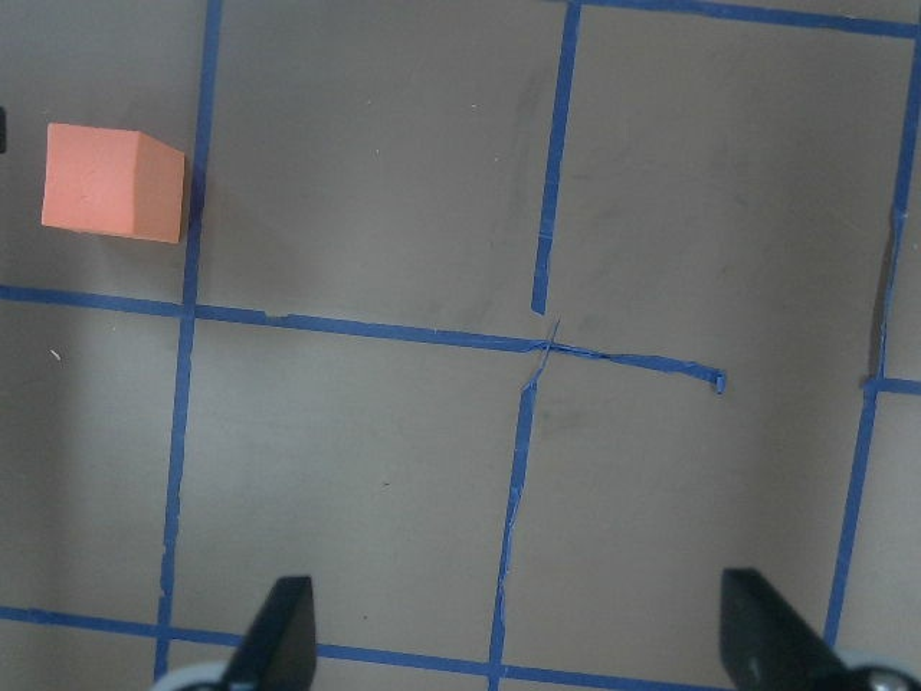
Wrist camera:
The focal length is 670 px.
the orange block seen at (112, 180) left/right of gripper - left
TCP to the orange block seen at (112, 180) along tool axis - 0.255 m
